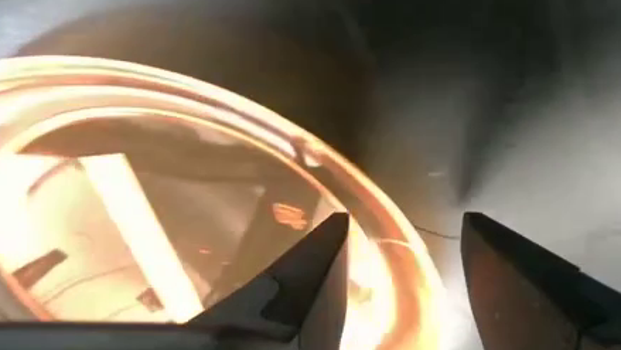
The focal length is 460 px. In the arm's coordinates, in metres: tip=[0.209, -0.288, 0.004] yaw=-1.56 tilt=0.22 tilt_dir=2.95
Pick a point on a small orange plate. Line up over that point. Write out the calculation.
Small orange plate: at (118, 224)
Spot straight below the gripper: (403, 217)
Error right in the picture: about -0.076 m
Error up in the picture: about -0.007 m
Picture right, in the arm's axes = (cos(yaw), sin(yaw)) = (cos(-1.56), sin(-1.56)) = (0.011, -1.000)
Picture up, in the arm's axes = (-sin(yaw), cos(yaw)) = (1.000, 0.011)
Move = error right * picture right + error up * picture up = -0.076 * (0.011, -1.000) + (-0.007) * (1.000, 0.011) = (-0.008, 0.076) m
Target = tip + move = (0.209, -0.288) + (-0.008, 0.076) = (0.201, -0.212) m
Length of the move = sqrt((-0.008)^2 + 0.076^2) = 0.076 m
Already lined up (within 0.02 m)? 0.076 >= 0.02, so no
